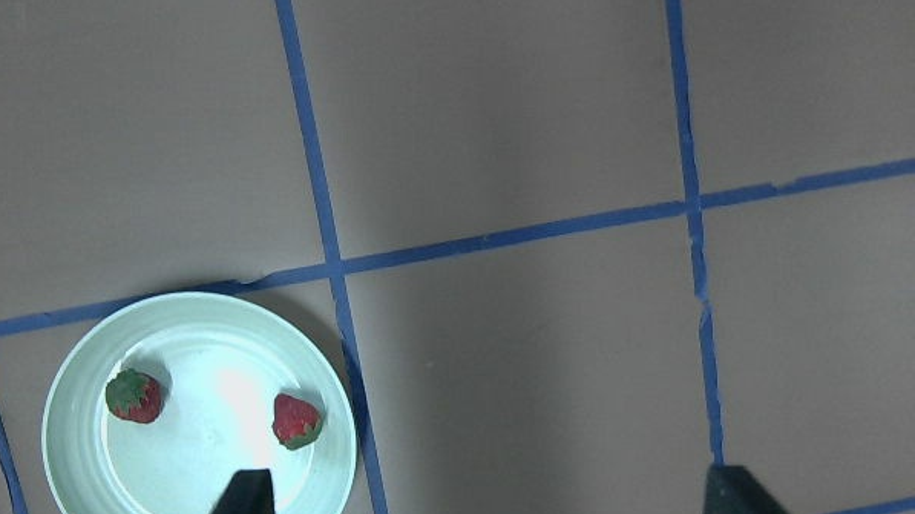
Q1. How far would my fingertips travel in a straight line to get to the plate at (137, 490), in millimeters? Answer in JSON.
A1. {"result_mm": 390}

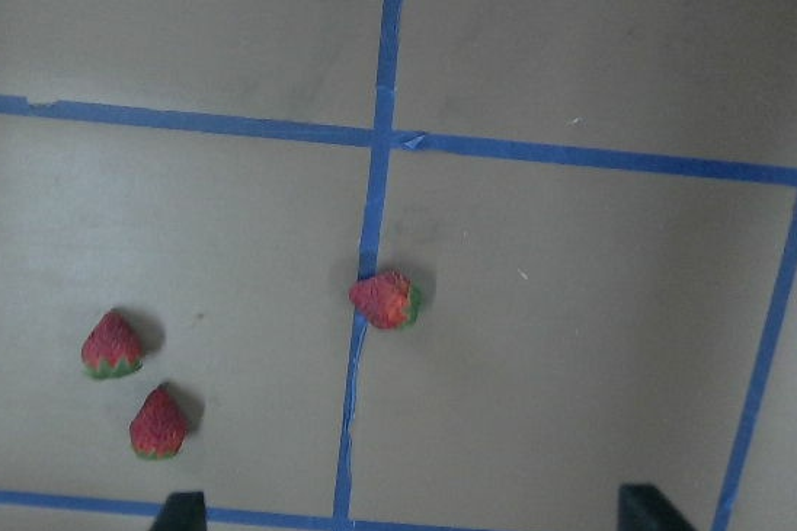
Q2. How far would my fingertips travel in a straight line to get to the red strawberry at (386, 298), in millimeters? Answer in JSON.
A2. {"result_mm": 202}

